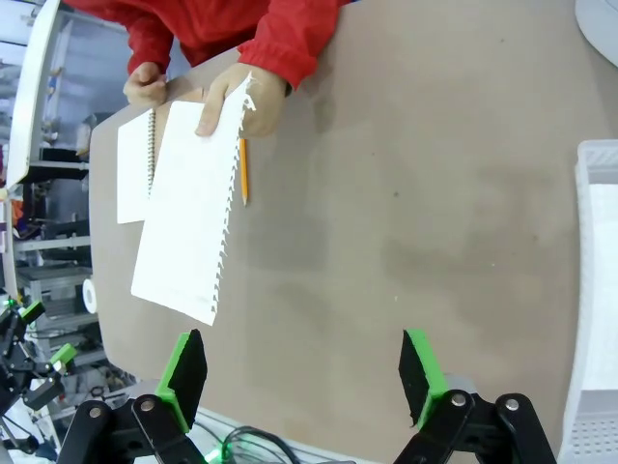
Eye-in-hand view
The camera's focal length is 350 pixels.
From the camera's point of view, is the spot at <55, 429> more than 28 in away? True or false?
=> True
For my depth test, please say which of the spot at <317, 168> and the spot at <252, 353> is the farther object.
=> The spot at <252, 353>
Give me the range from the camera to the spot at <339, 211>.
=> 16.0 in
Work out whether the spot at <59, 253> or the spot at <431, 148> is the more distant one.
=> The spot at <59, 253>
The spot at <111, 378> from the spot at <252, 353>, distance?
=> 104.0 in
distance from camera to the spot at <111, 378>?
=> 95.0 in
